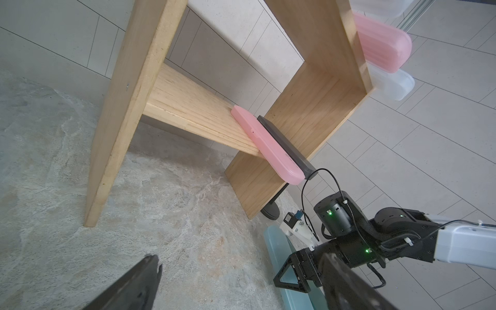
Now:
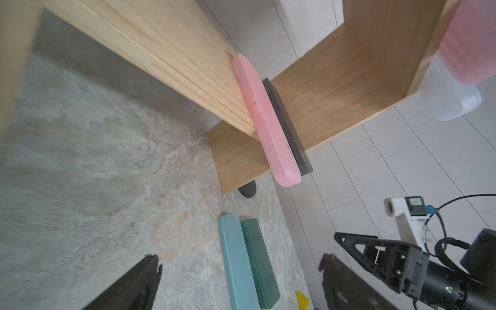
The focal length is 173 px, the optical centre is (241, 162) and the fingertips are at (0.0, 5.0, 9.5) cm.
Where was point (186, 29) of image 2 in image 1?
[199, 102]
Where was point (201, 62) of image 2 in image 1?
[212, 117]
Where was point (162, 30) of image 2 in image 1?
[187, 106]
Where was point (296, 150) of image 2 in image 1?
[296, 157]
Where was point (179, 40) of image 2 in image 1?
[197, 109]
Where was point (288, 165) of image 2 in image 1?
[290, 167]
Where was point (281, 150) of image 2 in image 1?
[281, 158]
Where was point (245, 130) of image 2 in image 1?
[251, 152]
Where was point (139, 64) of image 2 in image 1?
[182, 127]
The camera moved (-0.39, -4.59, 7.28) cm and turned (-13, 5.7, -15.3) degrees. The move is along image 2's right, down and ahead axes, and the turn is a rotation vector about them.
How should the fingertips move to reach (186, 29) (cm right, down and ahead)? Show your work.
Same point in image 1: (199, 102)
Lens distortion: small, but non-square pixels can throw off triangulation
Depth by eye ≈ 19.7 cm
Right of the camera ≈ -6.2 cm
Down from the camera ≈ -14.2 cm
Offset = (right, down, depth) − fingertips = (-6.2, -14.2, 19.7) − (0.0, 5.0, 9.5) = (-6.2, -19.2, 10.2) cm
Between the fingers? no
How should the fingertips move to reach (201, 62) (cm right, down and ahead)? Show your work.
Same point in image 1: (212, 117)
Lens distortion: small, but non-square pixels can throw off triangulation
Depth by eye ≈ 19.3 cm
Right of the camera ≈ -4.4 cm
Down from the camera ≈ -10.5 cm
Offset = (right, down, depth) − fingertips = (-4.4, -10.5, 19.3) − (0.0, 5.0, 9.5) = (-4.4, -15.5, 9.8) cm
Between the fingers? no
